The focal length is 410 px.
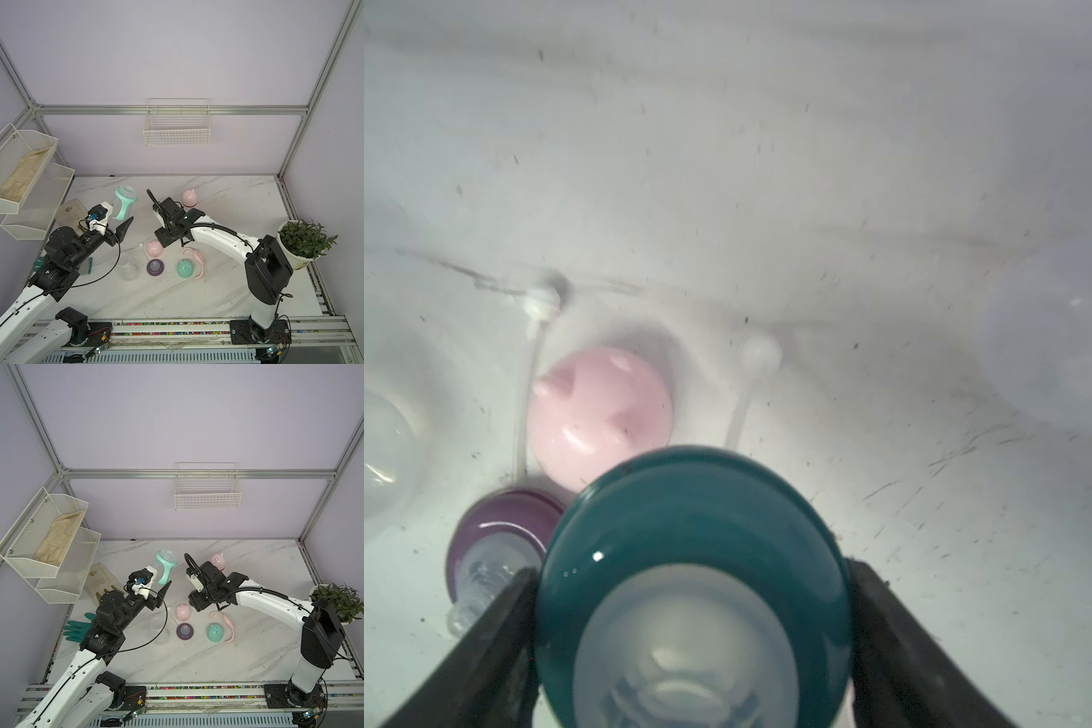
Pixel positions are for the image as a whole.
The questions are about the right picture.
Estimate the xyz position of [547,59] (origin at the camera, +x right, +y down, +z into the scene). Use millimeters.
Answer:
(-105, -164, 223)

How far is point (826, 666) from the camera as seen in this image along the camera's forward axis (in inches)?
3.05

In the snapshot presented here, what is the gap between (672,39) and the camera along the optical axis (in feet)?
0.746

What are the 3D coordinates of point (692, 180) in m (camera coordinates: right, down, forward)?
(-0.021, -0.095, 0.224)

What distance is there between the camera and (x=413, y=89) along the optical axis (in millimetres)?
217

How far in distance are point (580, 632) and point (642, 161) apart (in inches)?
8.43

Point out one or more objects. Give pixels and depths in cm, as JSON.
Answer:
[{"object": "pink eared cap", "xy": [601, 417], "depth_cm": 16.6}, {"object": "purple nipple collar", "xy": [505, 529], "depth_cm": 18.4}, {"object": "teal nipple collar", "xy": [680, 535], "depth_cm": 7.4}]

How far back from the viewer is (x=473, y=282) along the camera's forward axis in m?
0.214

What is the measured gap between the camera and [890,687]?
77 millimetres

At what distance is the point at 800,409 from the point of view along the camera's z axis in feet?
0.724

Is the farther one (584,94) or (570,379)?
(584,94)

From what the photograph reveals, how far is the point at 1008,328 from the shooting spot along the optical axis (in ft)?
0.752

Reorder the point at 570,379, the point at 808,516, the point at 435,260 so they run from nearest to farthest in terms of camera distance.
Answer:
the point at 808,516, the point at 570,379, the point at 435,260

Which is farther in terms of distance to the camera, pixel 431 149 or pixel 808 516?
pixel 431 149

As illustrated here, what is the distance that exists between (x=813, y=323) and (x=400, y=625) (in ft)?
0.871

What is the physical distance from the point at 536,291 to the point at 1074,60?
1.033 ft

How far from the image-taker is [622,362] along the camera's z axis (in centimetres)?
18.5

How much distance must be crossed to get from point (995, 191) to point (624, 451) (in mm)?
231
